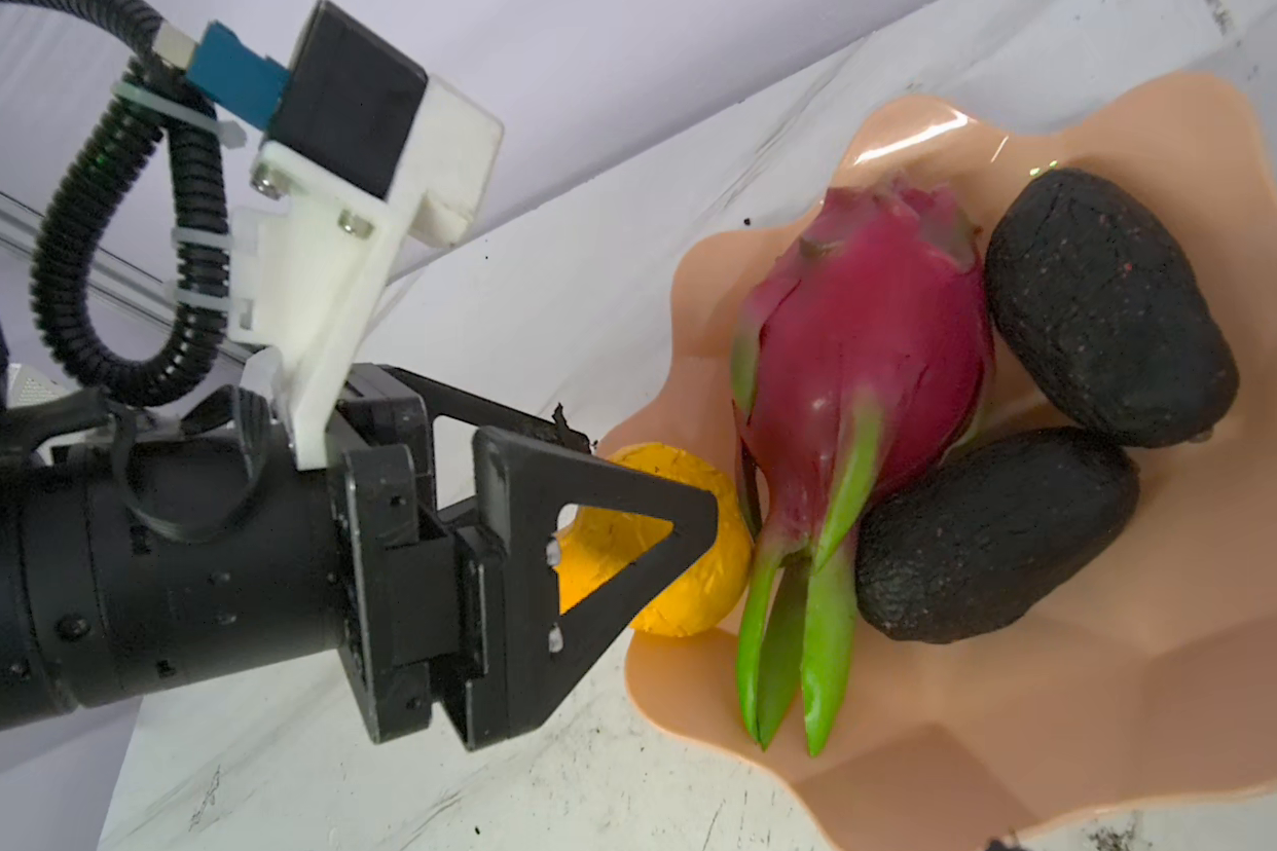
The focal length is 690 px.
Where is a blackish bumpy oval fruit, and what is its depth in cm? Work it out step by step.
Location: (1103, 322)
Endpoints: (1019, 195), (1195, 436)
Apparent size = √((1195 - 1019)² + (436 - 195)²) = 298 px
Physical size ≈ 8.9 cm
Distance from the camera = focal length × physical size / apparent size = 690 × 8.9 / 298 = 20.6 cm
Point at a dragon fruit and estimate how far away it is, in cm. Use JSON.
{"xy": [864, 330], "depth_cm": 22.2}
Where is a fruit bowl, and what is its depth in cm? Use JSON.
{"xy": [1179, 677], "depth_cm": 18.9}
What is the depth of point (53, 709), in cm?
15.1
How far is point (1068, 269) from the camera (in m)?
0.211
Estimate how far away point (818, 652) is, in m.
0.233
